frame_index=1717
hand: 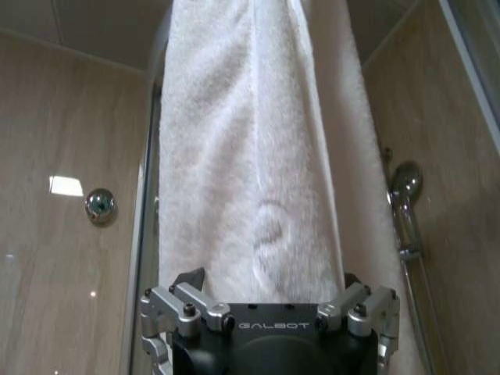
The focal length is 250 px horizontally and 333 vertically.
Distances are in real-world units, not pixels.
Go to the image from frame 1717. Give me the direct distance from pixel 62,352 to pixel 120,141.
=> ~496 mm.
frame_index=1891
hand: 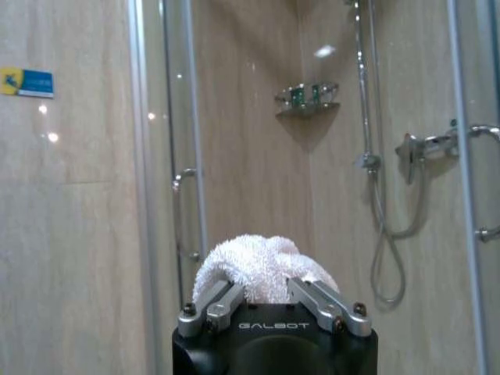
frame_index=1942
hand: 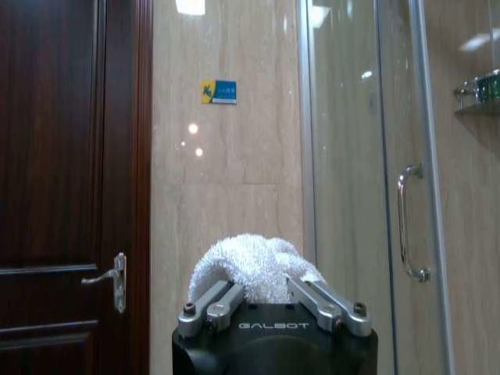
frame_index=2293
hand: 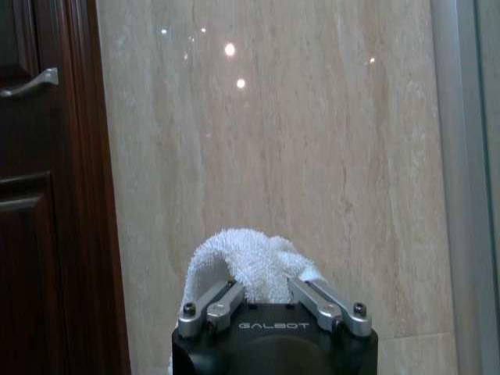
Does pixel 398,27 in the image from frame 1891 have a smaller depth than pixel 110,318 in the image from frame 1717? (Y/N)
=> N.
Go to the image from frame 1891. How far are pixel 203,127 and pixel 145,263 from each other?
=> ~447 mm.
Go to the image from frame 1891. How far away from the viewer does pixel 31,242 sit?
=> ~759 mm.
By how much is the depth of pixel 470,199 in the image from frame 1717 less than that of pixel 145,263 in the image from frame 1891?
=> 233 mm.
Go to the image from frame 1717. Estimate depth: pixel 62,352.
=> ~675 mm.
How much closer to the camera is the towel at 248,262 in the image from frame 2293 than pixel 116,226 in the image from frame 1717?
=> 634 mm.
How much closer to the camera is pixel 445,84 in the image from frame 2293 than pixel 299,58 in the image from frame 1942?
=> 576 mm.
